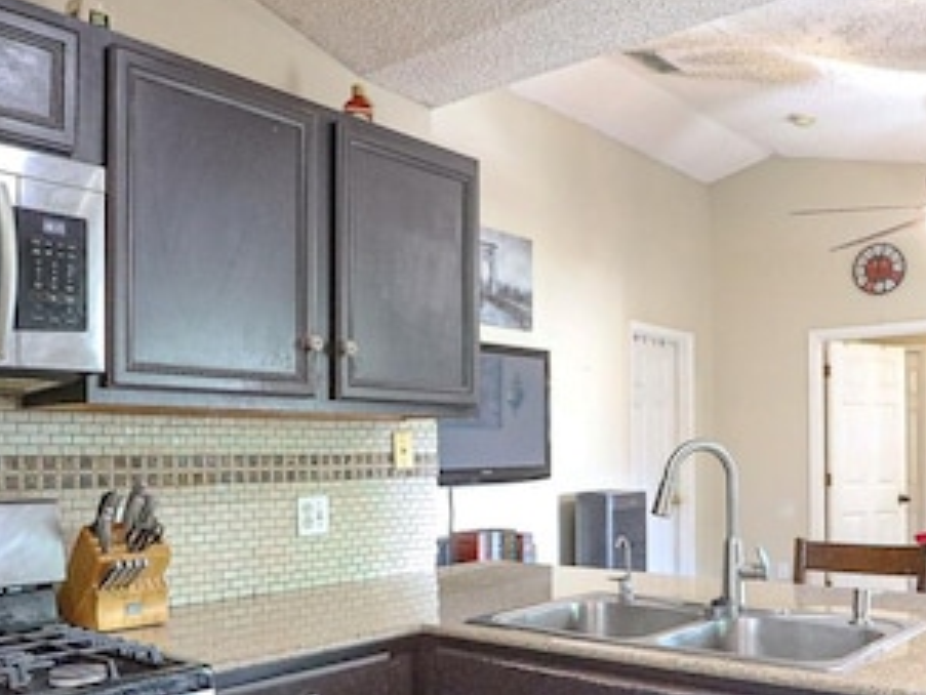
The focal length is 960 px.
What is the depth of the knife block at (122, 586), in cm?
208.0
